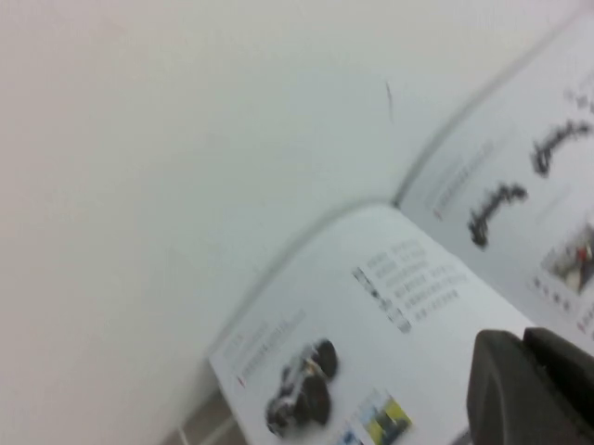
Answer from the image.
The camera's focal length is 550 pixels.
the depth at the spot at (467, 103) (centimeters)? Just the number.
41.7
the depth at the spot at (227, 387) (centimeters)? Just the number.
42.8
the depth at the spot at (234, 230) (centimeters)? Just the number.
40.3
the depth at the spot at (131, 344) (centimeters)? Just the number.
41.8
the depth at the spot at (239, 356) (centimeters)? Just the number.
43.4
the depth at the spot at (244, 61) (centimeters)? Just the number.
33.3
